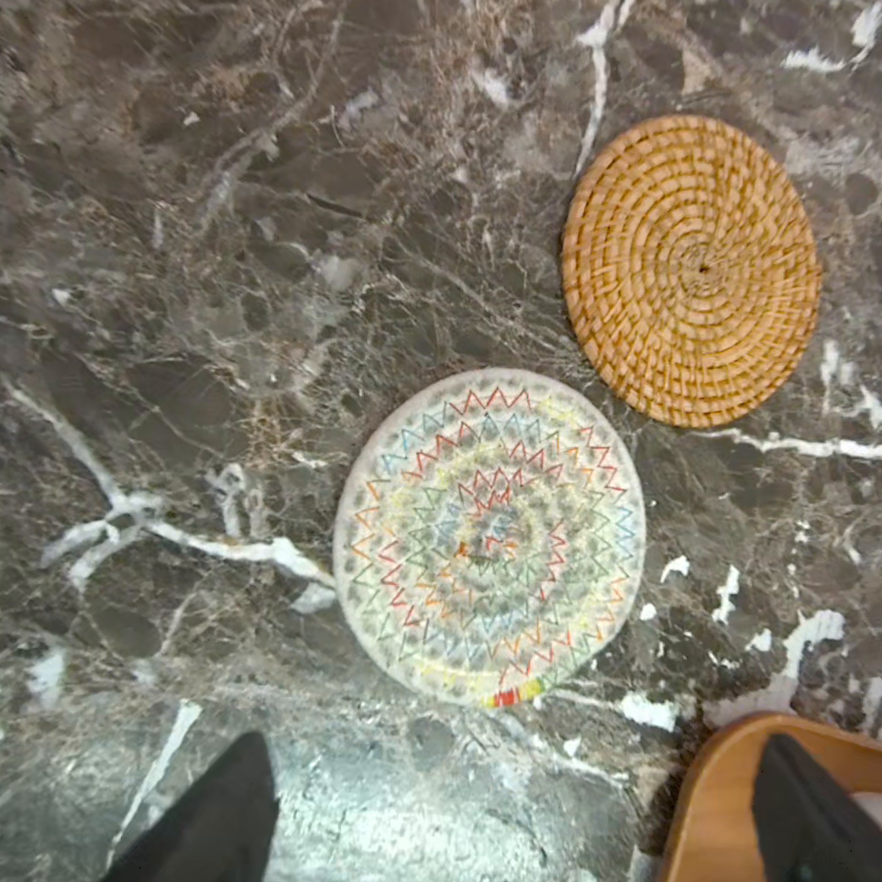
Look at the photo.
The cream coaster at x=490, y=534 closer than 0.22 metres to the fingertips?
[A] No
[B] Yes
B
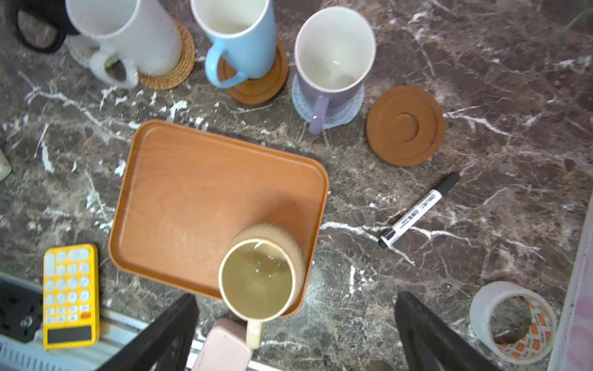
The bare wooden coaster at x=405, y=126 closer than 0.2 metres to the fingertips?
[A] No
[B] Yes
A
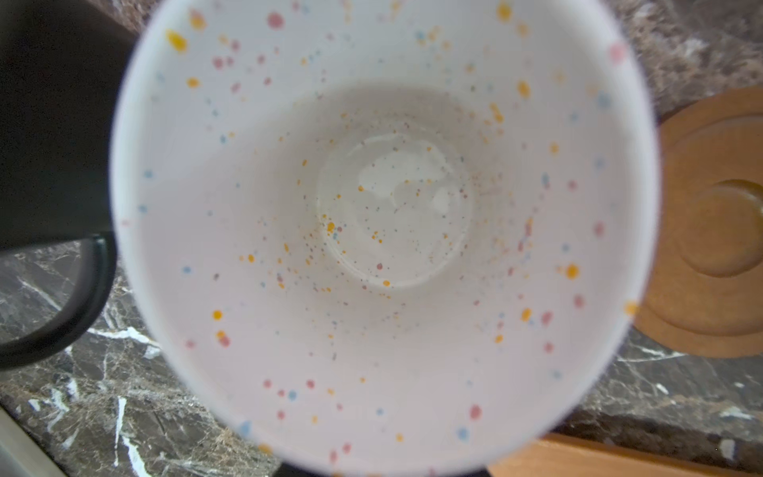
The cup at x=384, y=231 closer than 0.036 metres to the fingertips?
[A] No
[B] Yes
A
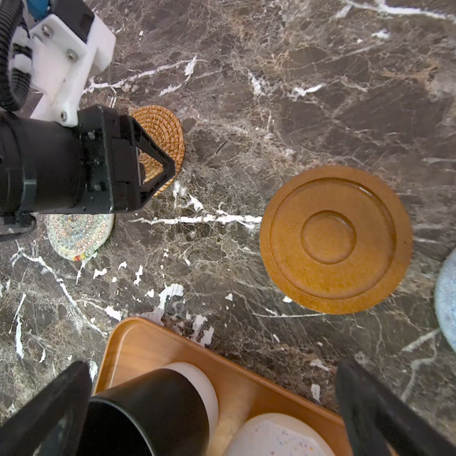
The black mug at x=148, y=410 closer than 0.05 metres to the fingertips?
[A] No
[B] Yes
A
